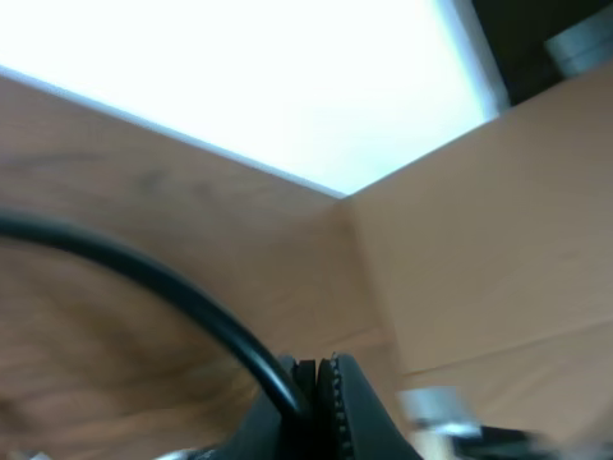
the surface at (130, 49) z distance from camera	42 centimetres.
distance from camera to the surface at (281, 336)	57 centimetres.
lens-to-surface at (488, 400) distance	77 centimetres.
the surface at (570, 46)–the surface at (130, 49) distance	74 centimetres.
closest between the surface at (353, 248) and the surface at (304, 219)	The surface at (304, 219).
